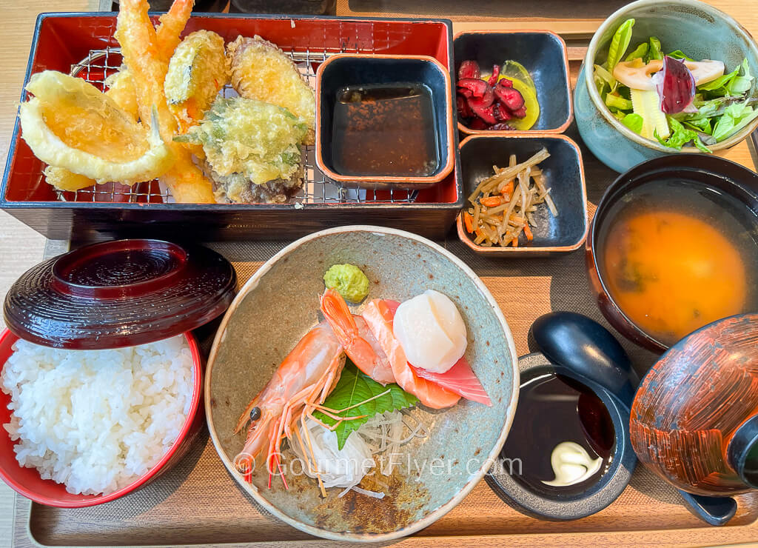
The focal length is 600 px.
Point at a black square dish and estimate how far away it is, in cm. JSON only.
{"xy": [378, 78], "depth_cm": 37.6}
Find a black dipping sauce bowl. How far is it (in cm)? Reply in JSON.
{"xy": [565, 426], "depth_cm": 34.2}
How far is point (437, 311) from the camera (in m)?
0.33
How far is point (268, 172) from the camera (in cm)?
33.5
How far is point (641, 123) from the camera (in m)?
0.35
